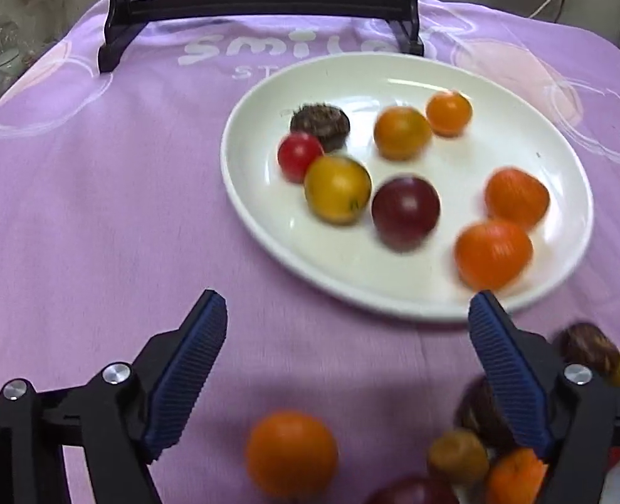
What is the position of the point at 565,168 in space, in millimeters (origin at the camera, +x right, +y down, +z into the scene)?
(188, -56, 235)

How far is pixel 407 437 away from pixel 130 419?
13.4cm

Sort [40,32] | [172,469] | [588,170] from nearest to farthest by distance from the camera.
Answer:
[172,469], [588,170], [40,32]

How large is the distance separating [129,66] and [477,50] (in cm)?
39.4

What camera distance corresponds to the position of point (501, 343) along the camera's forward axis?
0.292ft

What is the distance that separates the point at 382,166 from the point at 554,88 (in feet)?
0.865

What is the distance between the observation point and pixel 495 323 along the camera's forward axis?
94 millimetres

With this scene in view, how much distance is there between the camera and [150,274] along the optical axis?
208 millimetres

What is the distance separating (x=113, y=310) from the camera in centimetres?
19.3

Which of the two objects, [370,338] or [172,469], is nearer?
[172,469]

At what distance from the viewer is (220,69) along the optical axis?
12.88 inches

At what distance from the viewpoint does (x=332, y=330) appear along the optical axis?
0.638 feet

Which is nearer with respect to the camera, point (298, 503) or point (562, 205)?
point (298, 503)

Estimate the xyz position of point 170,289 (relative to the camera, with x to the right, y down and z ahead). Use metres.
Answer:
(-0.077, 0.022, 0.203)

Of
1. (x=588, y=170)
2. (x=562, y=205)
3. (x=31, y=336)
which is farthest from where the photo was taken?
(x=588, y=170)

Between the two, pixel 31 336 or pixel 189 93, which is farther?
pixel 189 93

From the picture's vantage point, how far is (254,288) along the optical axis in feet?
0.680

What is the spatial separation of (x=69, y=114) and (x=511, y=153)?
0.386 meters

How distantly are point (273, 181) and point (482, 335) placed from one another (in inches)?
6.83

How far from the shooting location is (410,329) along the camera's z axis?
19.5 centimetres

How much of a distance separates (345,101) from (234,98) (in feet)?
0.307

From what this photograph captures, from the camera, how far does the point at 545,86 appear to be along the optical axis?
0.339 meters

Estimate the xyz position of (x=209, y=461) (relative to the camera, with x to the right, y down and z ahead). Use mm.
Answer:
(-47, 96, 154)
